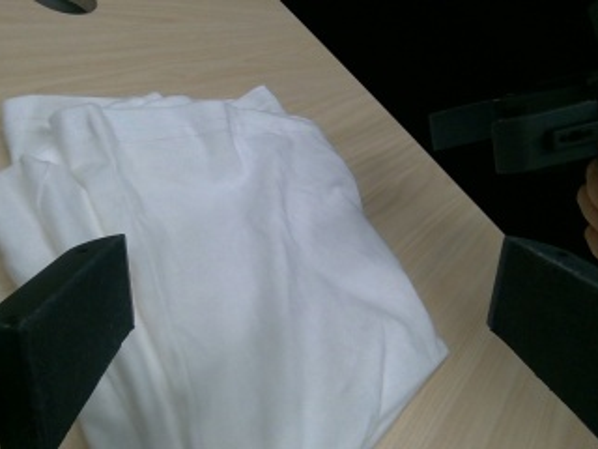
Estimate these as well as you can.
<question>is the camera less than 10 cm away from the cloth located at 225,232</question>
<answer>No</answer>
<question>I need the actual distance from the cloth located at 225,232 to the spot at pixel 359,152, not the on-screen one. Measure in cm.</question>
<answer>Around 18.1 cm.</answer>
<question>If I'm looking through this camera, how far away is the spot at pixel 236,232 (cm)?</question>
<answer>21.8 cm or so.</answer>
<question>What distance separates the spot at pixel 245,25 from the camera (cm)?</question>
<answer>38.8 cm, roughly.</answer>
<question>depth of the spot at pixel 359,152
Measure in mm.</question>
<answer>Close to 356 mm.</answer>
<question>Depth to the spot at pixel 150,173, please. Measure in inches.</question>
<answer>8.2 in from the camera.</answer>
